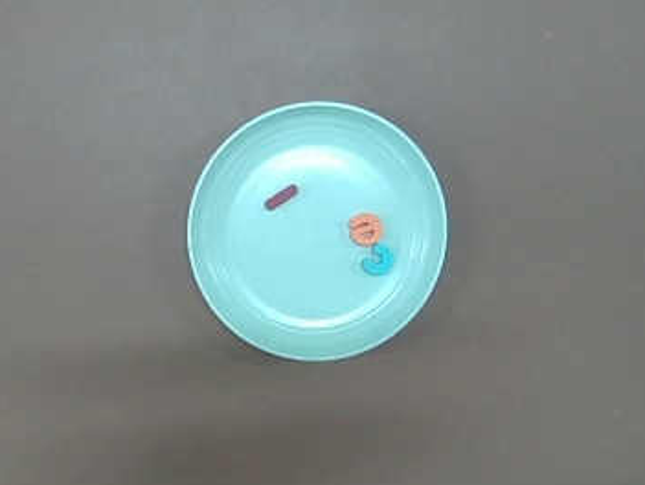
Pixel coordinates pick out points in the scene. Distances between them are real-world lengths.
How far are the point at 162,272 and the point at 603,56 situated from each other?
0.379 metres

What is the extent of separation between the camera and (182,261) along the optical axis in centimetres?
56.5

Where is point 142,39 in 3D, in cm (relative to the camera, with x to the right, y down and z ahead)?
(-13.9, -15.5, 54.9)

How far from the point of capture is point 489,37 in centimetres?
57.7

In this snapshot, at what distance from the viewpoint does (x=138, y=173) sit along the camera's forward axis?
55.6 centimetres

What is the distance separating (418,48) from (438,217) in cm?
13.0

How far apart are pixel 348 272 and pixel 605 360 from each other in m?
0.226

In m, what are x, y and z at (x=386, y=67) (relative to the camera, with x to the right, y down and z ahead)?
(0.047, -0.133, 0.570)

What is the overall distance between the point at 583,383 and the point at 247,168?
1.075 ft

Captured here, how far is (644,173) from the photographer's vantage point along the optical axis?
597mm

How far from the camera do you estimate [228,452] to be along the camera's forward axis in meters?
0.581

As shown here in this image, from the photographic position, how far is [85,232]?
0.556 m

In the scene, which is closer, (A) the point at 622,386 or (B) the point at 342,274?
(B) the point at 342,274

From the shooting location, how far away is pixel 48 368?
56.0 centimetres

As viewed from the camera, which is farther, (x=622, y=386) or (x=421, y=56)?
(x=622, y=386)

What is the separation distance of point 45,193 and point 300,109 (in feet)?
0.692

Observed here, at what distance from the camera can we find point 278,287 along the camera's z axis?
56.7 centimetres

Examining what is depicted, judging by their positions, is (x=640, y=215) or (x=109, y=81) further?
(x=640, y=215)

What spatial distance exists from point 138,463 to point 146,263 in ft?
0.560

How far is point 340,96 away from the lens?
22.39 inches

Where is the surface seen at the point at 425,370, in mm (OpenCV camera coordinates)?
(83, 106, 592)
